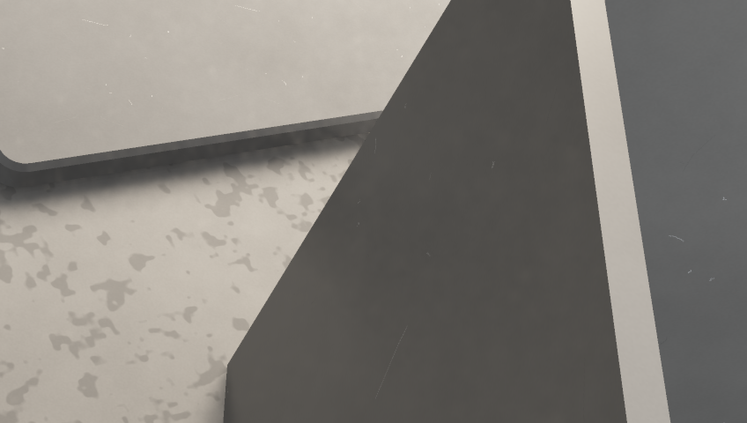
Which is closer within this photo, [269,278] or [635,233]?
[635,233]

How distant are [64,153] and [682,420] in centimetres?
22.3

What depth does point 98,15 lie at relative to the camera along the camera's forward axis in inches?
23.04

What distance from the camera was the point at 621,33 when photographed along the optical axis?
407 millimetres

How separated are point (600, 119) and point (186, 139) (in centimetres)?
27.3

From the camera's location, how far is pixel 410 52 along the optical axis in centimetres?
64.7

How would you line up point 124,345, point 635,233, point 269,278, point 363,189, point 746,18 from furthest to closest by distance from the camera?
point 269,278 > point 124,345 > point 363,189 > point 746,18 > point 635,233

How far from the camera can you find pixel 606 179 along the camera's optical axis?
30.2 cm

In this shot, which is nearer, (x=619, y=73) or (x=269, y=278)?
(x=619, y=73)

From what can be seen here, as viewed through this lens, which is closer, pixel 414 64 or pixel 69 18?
pixel 414 64

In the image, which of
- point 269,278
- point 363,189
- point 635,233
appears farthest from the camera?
point 269,278

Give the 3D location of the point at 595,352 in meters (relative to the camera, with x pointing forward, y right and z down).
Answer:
(0.281, 0.039, 0.025)

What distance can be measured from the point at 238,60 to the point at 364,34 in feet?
0.209

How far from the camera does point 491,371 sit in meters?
0.322

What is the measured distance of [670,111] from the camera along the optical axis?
0.428 m

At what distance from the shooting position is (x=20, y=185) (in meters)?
0.531

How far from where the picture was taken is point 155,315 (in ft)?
1.718

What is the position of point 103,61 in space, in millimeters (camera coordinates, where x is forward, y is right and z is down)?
(571, -96, -53)

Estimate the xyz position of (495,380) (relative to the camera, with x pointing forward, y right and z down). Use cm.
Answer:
(31.8, 2.4, 3.3)

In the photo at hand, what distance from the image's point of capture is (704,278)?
1.569 ft

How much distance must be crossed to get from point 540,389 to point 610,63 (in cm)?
7.2

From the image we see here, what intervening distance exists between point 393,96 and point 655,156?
0.074 meters

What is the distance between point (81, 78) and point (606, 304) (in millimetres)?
319
